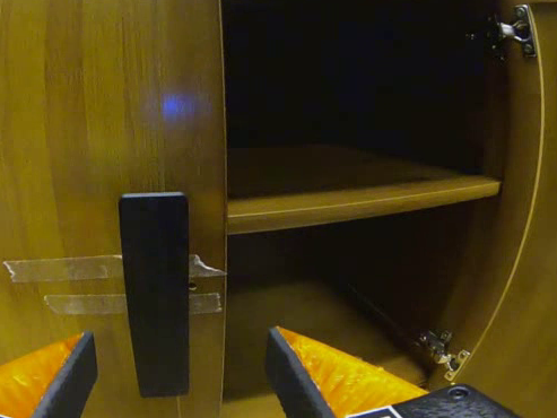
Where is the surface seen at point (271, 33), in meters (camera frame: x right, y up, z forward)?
(0.002, 0.268, 0.439)

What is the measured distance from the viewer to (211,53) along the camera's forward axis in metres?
0.149

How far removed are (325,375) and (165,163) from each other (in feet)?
0.426

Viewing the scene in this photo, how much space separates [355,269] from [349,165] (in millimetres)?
259

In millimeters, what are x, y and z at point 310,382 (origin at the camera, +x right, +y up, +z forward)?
(14, -65, 108)

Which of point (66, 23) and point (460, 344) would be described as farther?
point (460, 344)

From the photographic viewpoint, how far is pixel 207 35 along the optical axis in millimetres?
146

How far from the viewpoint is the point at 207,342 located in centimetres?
20.4

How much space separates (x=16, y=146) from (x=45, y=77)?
0.042 m

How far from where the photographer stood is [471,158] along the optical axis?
32.0 cm

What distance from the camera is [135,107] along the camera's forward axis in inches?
6.20

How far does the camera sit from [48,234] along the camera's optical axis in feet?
0.537

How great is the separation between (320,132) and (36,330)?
0.466m

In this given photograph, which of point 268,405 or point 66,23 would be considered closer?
point 66,23

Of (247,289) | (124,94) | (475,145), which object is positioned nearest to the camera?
(124,94)

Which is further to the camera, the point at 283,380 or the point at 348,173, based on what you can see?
the point at 348,173

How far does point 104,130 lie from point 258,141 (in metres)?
0.354

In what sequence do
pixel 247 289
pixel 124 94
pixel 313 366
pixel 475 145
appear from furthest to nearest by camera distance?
1. pixel 247 289
2. pixel 475 145
3. pixel 124 94
4. pixel 313 366

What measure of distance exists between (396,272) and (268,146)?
266mm

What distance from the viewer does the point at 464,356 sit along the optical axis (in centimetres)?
33.8

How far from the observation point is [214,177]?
0.169 meters

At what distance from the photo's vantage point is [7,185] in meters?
0.145

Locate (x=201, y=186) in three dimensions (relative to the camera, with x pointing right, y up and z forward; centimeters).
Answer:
(-3.7, 1.2, 17.1)
